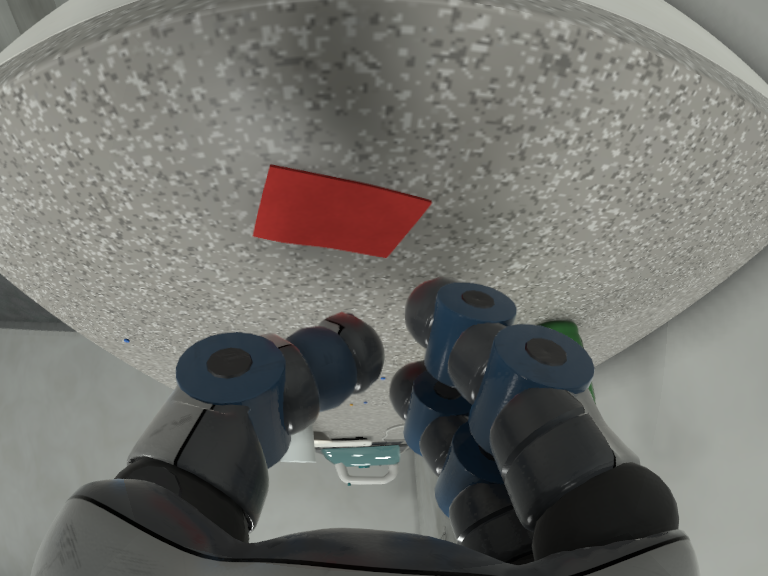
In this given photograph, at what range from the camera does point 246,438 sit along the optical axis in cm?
6.2

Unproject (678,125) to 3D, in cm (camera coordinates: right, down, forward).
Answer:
(11.0, -6.1, 9.4)

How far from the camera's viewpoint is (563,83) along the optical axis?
86 mm

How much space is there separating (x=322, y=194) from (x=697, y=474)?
409 mm

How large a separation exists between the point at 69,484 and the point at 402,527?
2481mm

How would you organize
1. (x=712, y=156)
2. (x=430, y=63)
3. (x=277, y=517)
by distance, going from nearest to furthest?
1. (x=430, y=63)
2. (x=712, y=156)
3. (x=277, y=517)

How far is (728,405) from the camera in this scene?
8.15 inches

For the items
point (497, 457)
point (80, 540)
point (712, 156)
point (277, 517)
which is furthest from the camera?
point (277, 517)

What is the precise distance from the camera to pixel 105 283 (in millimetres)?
165

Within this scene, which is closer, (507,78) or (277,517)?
(507,78)

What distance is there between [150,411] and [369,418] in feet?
7.429

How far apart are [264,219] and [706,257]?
27.6cm

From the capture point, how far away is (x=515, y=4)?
6.9 centimetres

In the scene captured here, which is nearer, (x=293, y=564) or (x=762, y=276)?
(x=293, y=564)

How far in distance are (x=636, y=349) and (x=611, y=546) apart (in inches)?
16.43

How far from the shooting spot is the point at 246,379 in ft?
0.239

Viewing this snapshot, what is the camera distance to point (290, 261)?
0.163 meters

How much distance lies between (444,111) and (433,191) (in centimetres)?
3.5

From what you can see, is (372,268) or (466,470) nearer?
(466,470)

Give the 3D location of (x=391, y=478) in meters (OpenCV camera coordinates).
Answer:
(0.026, 0.665, 1.146)

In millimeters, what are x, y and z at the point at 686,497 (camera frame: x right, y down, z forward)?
(310, 214, 234)

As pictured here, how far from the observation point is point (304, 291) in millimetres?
189

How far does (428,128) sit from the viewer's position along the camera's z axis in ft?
0.338
